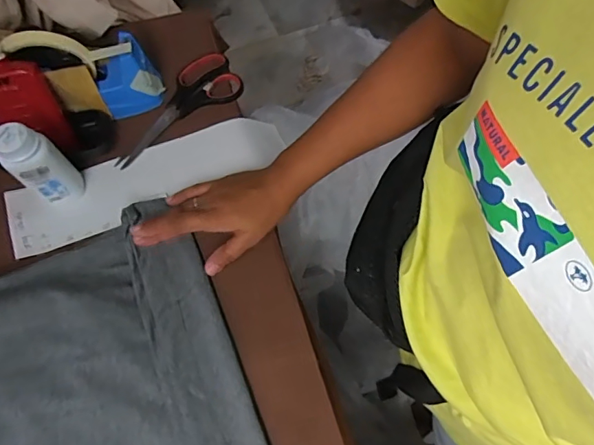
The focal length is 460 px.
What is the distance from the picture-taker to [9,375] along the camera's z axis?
41.9cm

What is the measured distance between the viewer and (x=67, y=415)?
41.0 centimetres

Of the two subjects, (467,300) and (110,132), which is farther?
(110,132)

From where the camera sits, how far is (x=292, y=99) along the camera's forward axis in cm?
157.1

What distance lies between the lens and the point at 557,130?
188 mm

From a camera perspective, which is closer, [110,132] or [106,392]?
[106,392]

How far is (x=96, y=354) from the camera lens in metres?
0.426

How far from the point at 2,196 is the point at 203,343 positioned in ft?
0.903

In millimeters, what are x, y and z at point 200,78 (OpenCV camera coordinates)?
(-115, -173, 558)

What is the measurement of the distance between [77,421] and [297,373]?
19.4 cm

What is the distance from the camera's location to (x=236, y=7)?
1664 millimetres

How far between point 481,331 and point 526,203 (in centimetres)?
11.5

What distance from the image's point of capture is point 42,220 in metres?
0.499

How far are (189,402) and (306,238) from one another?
13.02 inches

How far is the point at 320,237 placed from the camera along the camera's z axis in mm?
691

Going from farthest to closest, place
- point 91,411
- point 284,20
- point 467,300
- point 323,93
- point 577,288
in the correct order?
point 284,20, point 323,93, point 91,411, point 467,300, point 577,288

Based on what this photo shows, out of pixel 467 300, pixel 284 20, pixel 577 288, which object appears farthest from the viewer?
pixel 284 20

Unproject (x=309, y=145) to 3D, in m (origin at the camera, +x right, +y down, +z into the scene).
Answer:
(0.013, -0.075, 0.447)

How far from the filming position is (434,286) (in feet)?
1.059

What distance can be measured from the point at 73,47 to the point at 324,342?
0.660m

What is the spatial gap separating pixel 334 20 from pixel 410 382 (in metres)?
1.575

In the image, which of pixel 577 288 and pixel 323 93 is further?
pixel 323 93

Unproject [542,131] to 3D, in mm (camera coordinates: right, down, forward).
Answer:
(108, -40, 192)
